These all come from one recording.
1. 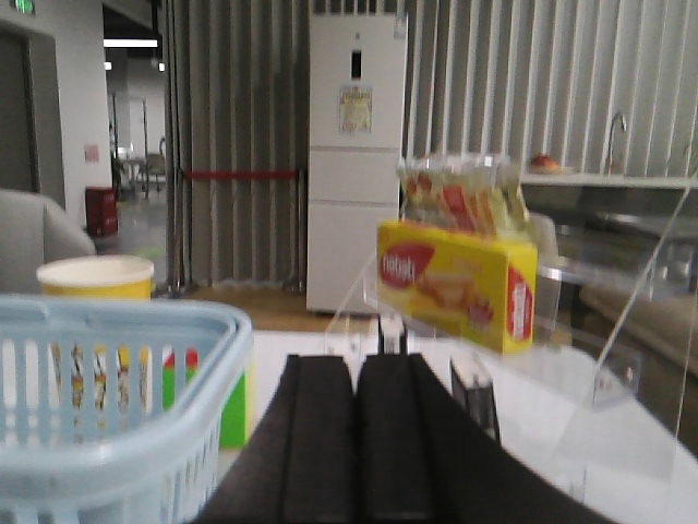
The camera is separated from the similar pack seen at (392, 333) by 510mm.
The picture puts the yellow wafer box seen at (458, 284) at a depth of 499mm.
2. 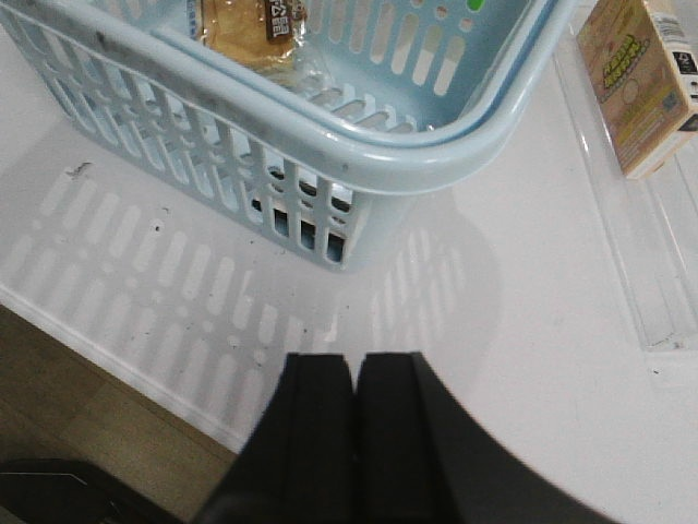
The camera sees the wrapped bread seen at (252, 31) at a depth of 392mm.
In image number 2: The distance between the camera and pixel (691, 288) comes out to 402mm.
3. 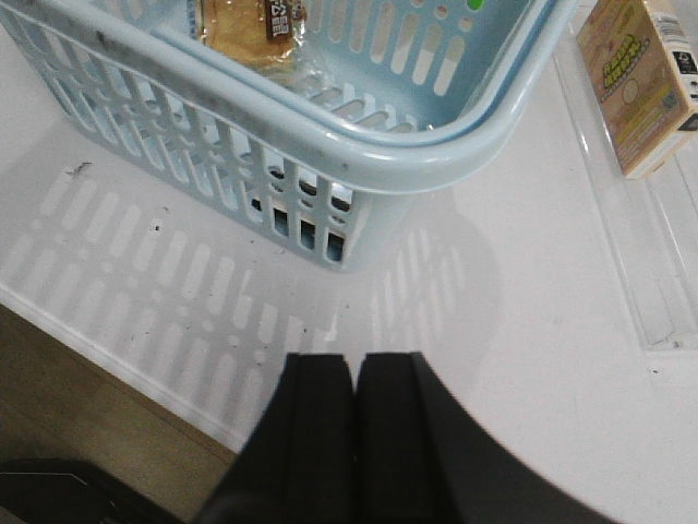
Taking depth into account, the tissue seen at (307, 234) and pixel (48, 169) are 197mm apart.
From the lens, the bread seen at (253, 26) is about 393mm away.
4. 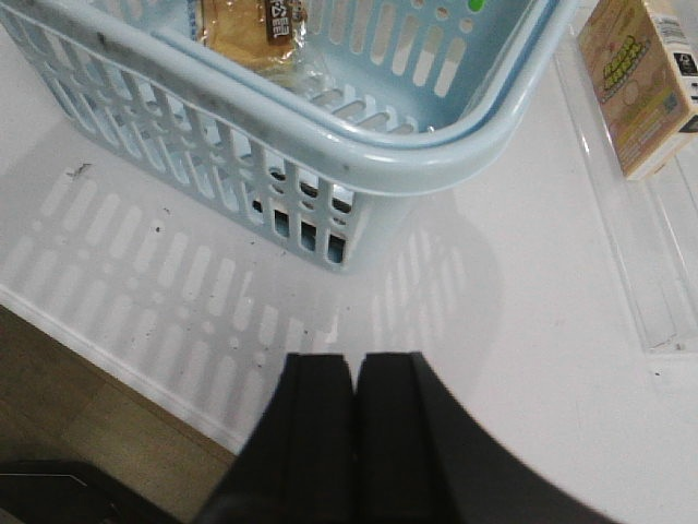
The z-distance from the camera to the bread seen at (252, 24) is 392mm.
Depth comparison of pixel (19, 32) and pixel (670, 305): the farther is pixel (670, 305).
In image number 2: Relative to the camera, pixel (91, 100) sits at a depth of 328mm.
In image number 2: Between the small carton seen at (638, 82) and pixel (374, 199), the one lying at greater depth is the small carton seen at (638, 82).
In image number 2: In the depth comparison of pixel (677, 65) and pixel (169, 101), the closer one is pixel (169, 101).
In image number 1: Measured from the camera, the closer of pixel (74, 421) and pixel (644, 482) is pixel (74, 421).
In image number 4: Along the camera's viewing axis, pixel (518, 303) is 381mm out.
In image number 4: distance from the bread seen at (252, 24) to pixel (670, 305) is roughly 365mm
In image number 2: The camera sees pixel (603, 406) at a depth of 355mm.
